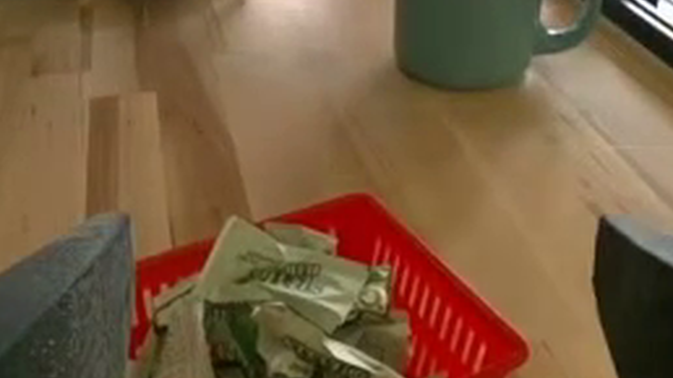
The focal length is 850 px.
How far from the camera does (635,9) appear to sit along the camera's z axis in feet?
2.19

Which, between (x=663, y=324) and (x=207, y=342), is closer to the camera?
(x=663, y=324)

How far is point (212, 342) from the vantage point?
1.076 ft

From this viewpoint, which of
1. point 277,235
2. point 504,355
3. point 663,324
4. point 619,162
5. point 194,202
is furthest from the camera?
point 619,162

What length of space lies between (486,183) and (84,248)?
0.41m

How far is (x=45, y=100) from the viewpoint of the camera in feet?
1.85

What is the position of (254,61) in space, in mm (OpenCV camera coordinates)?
(-61, -95, 617)

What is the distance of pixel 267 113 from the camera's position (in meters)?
0.56

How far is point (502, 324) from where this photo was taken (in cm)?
31.3

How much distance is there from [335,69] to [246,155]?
0.13 m

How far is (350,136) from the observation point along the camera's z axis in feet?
1.75

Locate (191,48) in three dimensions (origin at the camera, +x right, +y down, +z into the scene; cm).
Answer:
(-11.0, -10.7, 63.3)

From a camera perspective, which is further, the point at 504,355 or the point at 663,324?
the point at 504,355

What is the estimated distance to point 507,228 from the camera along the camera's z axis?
45.9 cm

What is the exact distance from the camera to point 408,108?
22.09 inches

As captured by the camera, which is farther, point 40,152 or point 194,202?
point 40,152

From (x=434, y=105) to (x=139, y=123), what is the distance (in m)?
0.19

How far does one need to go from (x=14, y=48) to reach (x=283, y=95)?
0.716 feet

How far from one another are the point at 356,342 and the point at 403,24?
31.6 centimetres

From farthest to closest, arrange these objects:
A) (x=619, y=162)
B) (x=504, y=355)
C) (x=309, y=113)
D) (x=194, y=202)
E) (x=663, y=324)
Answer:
(x=309, y=113), (x=619, y=162), (x=194, y=202), (x=504, y=355), (x=663, y=324)

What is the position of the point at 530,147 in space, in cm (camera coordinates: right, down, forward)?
(11.8, -2.7, 52.3)

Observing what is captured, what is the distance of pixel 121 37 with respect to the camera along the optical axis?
2.127 feet

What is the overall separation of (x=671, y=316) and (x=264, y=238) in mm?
249
